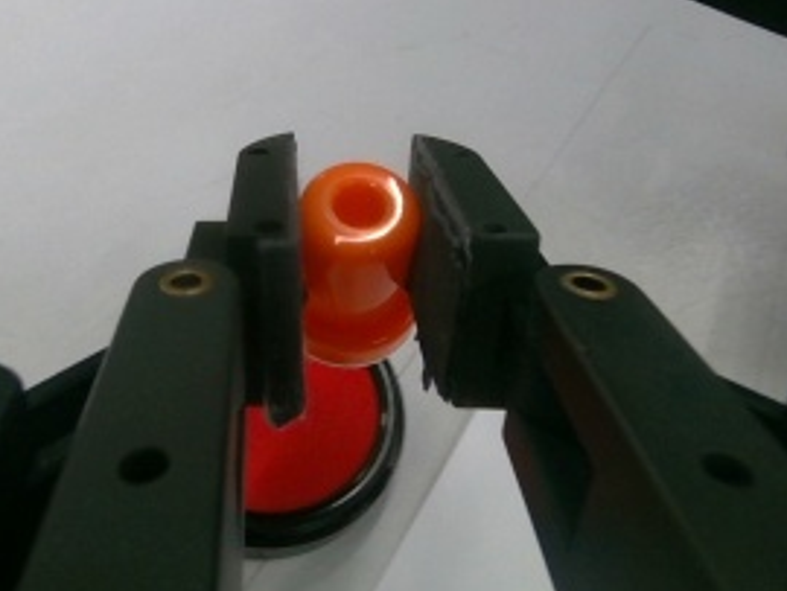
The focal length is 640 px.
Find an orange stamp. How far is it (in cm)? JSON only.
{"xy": [359, 257], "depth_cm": 9.5}
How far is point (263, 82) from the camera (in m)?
0.258
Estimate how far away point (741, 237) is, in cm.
24.6
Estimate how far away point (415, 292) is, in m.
0.098
